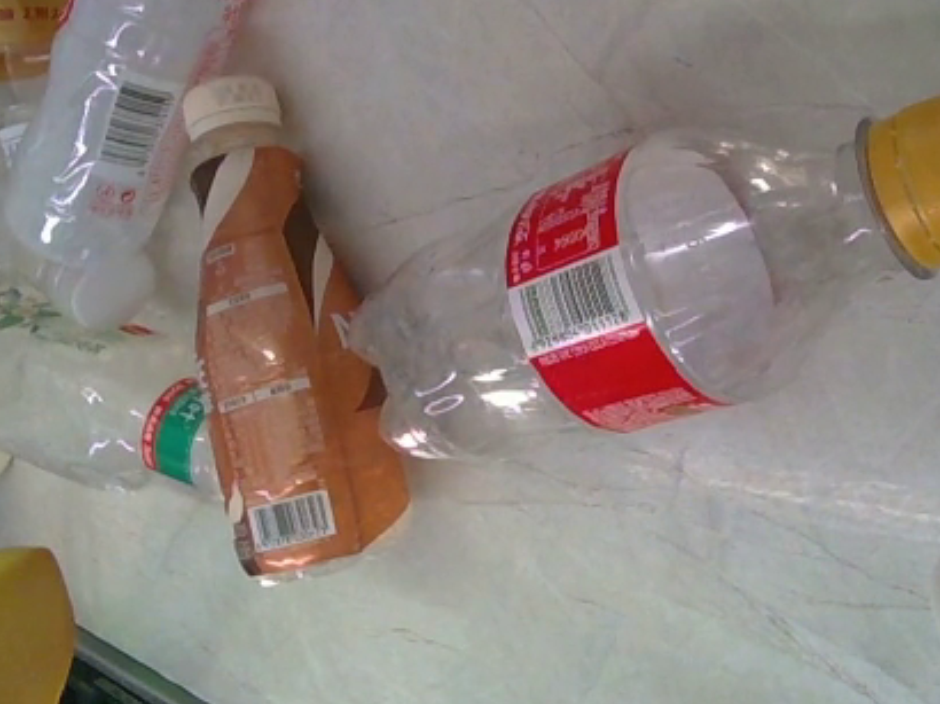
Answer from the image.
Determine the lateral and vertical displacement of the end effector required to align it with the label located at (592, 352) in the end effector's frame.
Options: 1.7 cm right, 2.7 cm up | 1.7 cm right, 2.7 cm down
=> 1.7 cm right, 2.7 cm down
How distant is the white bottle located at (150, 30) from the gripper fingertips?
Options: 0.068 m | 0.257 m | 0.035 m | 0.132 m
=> 0.257 m
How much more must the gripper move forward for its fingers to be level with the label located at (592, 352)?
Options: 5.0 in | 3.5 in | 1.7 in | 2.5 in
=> 3.5 in
